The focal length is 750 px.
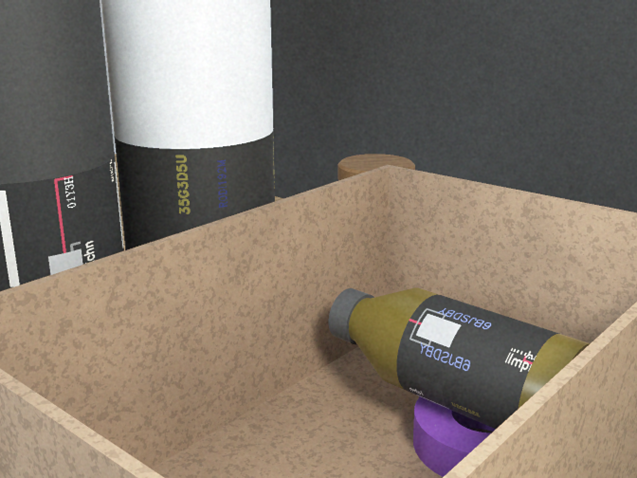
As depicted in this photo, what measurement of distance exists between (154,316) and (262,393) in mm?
102

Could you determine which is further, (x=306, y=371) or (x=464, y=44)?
(x=464, y=44)

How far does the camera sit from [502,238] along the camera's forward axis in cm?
44.1

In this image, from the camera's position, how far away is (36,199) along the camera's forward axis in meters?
0.325

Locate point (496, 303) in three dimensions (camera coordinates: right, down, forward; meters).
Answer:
(0.108, 0.039, 0.456)

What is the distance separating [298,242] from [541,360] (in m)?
0.151

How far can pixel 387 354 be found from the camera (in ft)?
1.273

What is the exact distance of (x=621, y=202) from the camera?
32.95 inches

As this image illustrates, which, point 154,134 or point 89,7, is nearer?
point 89,7

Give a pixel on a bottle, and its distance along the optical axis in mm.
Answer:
[452, 350], 366 mm

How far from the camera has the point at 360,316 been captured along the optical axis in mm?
412

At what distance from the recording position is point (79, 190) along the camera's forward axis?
336 mm

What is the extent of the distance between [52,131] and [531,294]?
277 mm

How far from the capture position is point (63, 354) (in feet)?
1.057

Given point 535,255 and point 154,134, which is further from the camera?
point 535,255

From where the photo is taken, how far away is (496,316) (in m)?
0.376

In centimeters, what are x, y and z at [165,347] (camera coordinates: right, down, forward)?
(-7.5, 5.3, 36.7)

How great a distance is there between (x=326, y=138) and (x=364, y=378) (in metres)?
0.684
